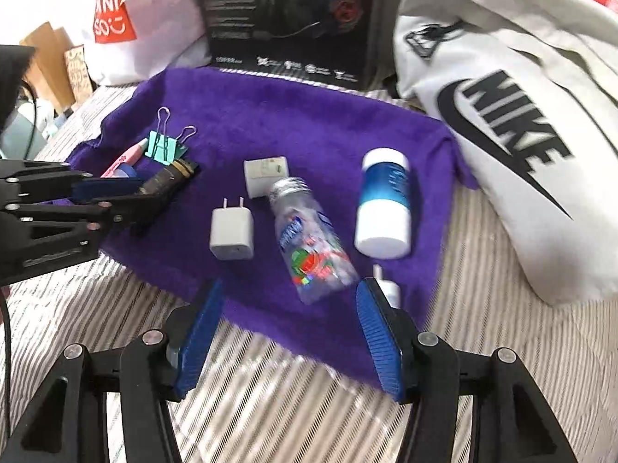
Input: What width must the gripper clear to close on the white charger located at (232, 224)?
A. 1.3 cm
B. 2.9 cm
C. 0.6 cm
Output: B
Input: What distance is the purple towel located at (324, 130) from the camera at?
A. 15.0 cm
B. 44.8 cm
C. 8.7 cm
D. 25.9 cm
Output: D
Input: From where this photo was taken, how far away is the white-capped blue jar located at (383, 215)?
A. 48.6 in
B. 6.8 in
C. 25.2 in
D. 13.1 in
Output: B
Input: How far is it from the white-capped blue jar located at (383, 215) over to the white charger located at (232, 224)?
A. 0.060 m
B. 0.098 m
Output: B
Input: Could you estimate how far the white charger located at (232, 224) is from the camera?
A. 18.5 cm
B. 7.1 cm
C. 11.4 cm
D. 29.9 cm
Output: A
